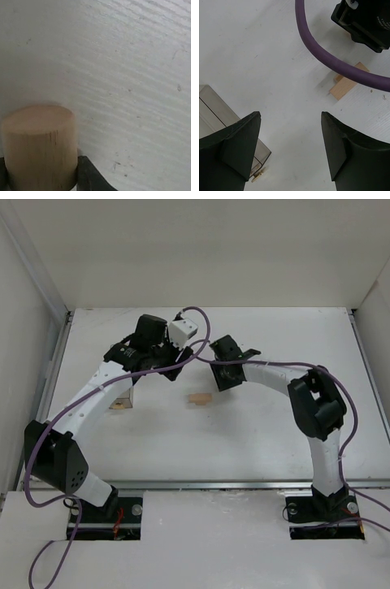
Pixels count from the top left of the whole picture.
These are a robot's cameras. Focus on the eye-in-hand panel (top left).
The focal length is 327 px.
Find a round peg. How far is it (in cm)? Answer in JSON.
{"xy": [38, 144], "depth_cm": 11.6}
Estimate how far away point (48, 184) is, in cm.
12.3
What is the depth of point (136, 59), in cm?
13.4
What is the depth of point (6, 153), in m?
0.126
